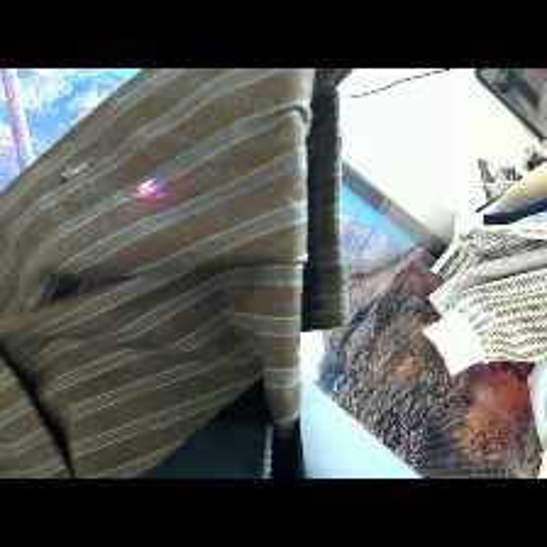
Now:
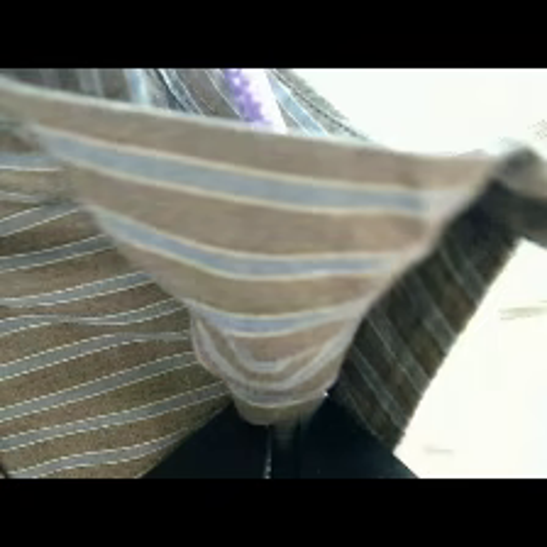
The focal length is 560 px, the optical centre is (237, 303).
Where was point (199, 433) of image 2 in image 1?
on the gripper
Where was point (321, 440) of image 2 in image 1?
on the gripper
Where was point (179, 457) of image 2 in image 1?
on the gripper
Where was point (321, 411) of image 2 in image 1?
on the gripper
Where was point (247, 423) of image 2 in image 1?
on the gripper
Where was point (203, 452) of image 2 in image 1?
on the gripper
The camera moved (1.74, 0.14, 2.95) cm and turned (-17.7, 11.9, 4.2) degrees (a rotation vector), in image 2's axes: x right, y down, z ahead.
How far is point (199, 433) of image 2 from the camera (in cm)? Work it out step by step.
Match in image 1: it moves with the camera, so can't triangulate
Estimated depth ≈ 12.0 cm
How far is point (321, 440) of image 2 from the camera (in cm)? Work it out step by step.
Match in image 1: it moves with the camera, so can't triangulate
Estimated depth ≈ 11.9 cm
